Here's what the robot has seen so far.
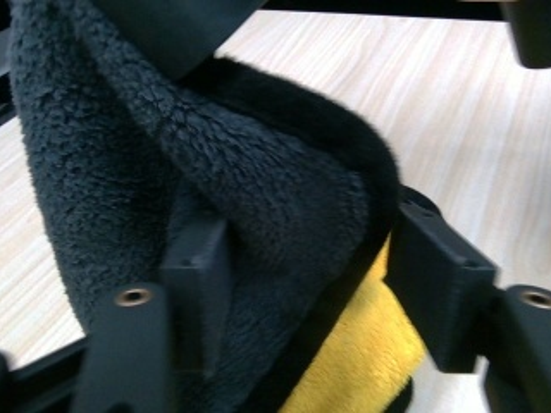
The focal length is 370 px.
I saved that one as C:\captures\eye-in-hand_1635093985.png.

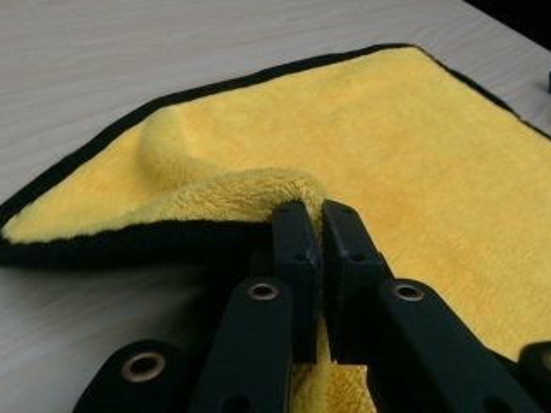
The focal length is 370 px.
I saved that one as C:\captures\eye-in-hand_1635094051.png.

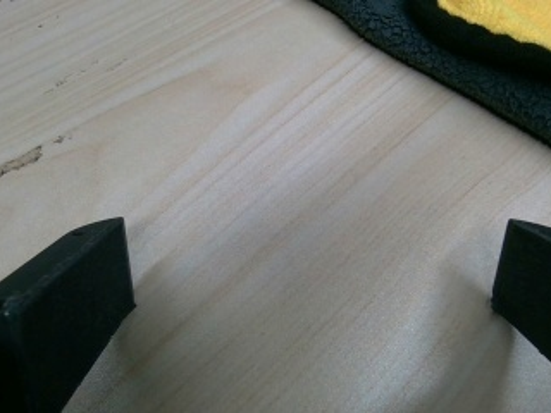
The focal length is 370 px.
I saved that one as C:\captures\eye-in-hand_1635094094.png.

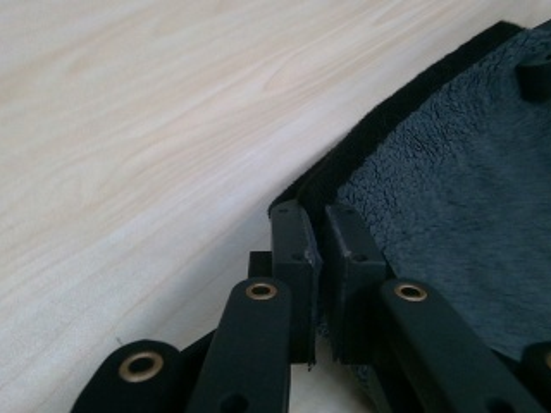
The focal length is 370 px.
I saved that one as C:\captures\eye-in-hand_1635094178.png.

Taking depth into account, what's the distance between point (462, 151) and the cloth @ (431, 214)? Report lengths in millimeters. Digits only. 38
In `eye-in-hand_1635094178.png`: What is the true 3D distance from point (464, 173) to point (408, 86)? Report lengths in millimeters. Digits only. 49
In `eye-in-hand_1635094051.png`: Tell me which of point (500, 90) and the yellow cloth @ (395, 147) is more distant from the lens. point (500, 90)
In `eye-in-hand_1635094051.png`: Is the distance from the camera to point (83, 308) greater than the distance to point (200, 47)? no
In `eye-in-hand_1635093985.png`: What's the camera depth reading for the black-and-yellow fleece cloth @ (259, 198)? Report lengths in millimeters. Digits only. 94
